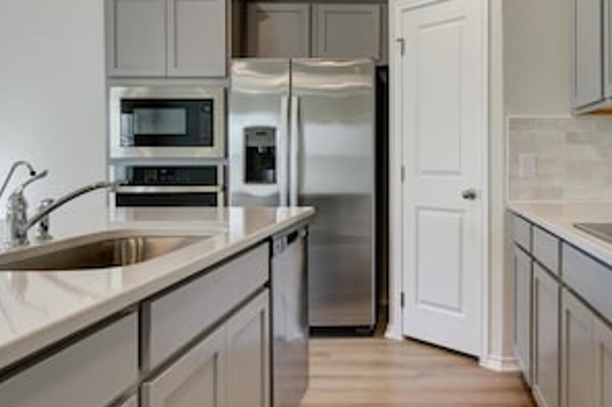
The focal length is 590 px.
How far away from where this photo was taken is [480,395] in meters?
2.74

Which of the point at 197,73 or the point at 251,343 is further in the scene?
the point at 197,73

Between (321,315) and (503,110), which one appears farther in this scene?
(321,315)

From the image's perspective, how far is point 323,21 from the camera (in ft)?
14.5

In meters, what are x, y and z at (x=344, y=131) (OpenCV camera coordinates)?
(0.27, -0.48, 3.89)

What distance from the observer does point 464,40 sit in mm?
3181

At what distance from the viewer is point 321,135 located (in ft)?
12.9

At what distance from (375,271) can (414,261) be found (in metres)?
0.42

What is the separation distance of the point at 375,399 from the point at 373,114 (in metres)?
1.82

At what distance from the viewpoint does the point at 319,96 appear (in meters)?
3.91

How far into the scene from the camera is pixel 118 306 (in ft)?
3.43

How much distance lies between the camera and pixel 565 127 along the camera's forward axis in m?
2.92

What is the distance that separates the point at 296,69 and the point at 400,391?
2.15 meters

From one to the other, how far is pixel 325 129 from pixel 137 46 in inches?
59.1

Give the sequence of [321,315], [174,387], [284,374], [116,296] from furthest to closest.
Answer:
1. [321,315]
2. [284,374]
3. [174,387]
4. [116,296]

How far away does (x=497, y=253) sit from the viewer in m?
3.09

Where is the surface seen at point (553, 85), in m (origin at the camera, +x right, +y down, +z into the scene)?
(1.33, -0.63, 2.94)

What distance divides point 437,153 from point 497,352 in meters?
1.16

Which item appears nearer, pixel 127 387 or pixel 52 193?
pixel 127 387

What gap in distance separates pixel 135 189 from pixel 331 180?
54.2 inches

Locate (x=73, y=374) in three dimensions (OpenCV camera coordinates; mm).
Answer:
(-324, 245, 966)

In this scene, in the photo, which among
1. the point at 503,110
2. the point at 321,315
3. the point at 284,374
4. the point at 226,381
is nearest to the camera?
the point at 226,381

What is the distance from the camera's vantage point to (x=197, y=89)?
4.26m
